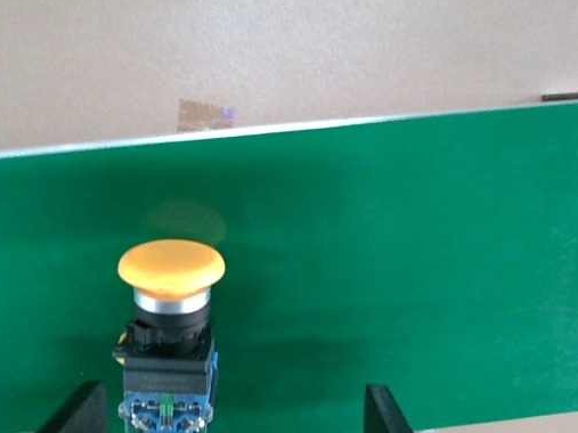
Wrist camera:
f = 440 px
From where the camera stands, is the spot at pixel x=332, y=81 or the spot at pixel x=404, y=372 closer?

Depth-wise, of the spot at pixel x=332, y=81 and the spot at pixel x=404, y=372, the nearer is the spot at pixel x=404, y=372.

Which one is more distant from the lens: the spot at pixel x=220, y=288 or the spot at pixel x=16, y=98?

Of the spot at pixel x=220, y=288 and the spot at pixel x=16, y=98, the camera is farther from the spot at pixel x=16, y=98.

Give me the depth of the spot at pixel x=316, y=177. Give it in inches.

The picture puts the spot at pixel x=316, y=177 at a depth of 7.0 inches.

need distance the spot at pixel x=401, y=387 to the spot at pixel x=220, y=288
Give it in inches.

The spot at pixel x=220, y=288 lies at a distance from the spot at pixel x=401, y=387 of about 3.8 inches.

what is distance of the spot at pixel x=401, y=387 to the camera
Give it in inches.

The estimated depth of the spot at pixel x=401, y=387 from the camera is 8.1 inches.

I'm checking: the spot at pixel x=274, y=248 further than 13 inches from the camera?

no

